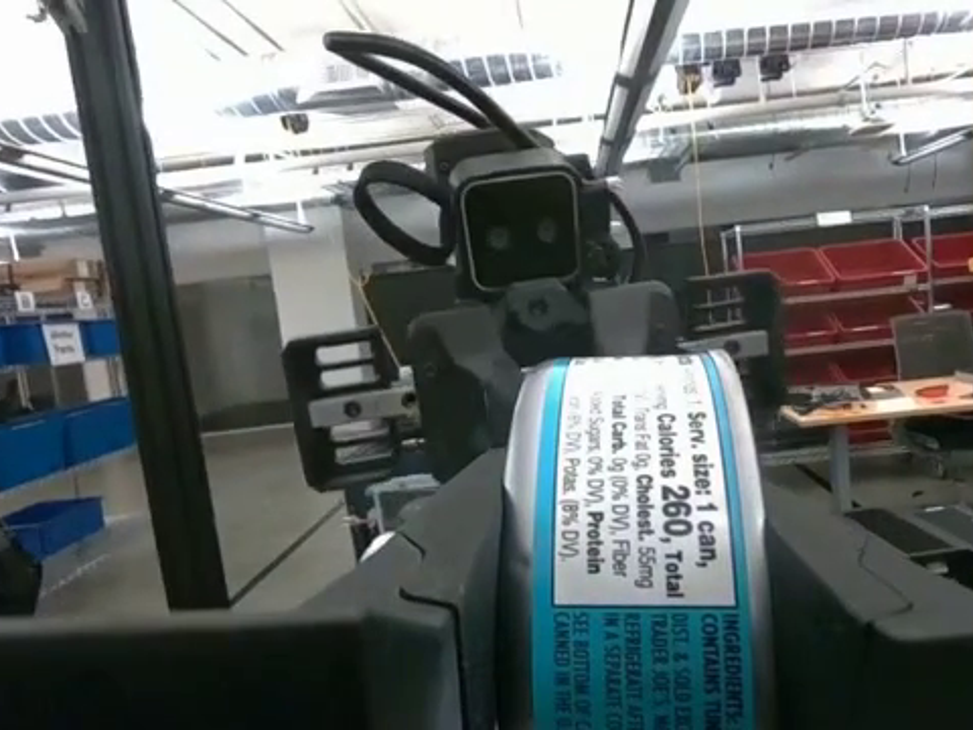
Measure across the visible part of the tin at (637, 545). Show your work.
Real size ≈ 2.8 cm
Edge pixels: (523, 552), (758, 539)
Apparent size = √((758 − 523)² + (552 − 539)²) = 235 px
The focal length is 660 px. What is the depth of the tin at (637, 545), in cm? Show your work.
Distance from the camera = focal length × real size / apparent size = 660 × 2.8 / 235 = 7.9 cm
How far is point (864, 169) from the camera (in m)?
4.982
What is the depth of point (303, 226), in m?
5.024
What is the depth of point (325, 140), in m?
4.713
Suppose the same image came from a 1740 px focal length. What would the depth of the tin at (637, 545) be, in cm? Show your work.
Distance from the camera = focal length × real size / apparent size = 1740 × 2.8 / 235 = 20.7 cm
